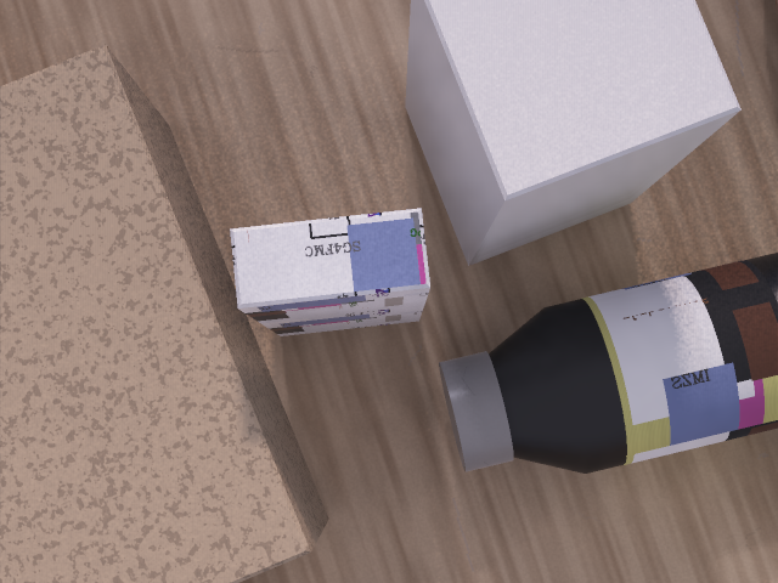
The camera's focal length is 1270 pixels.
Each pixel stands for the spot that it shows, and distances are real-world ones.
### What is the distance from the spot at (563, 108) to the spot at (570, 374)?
3.5 inches

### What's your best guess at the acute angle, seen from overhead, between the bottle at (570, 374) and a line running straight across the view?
13 degrees

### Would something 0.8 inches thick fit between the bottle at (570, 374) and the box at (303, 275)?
No

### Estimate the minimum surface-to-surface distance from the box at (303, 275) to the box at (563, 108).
0.6 inches

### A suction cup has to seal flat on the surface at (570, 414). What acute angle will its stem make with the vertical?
30 degrees

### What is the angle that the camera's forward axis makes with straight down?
5 degrees

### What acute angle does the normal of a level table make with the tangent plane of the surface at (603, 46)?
90 degrees

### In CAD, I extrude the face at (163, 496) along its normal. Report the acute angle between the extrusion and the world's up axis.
0 degrees

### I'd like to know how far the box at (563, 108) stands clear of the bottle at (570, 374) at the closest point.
0.8 inches

